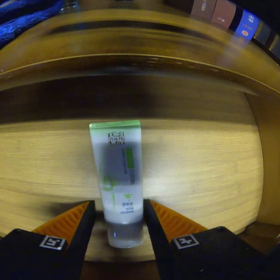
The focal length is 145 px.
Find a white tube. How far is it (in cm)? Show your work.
Pixel: (119, 176)
Endpoints: (99, 186), (142, 183)
Span in pixels = √((142 − 99)² + (186 − 183)²) = 43 px
Real span ≈ 3.8 cm
Distance = focal length × real span ÷ span in pixels = 145 × 3.8 ÷ 43 = 12.8 cm
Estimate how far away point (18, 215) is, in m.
0.14
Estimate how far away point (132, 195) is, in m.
0.12
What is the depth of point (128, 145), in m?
0.12
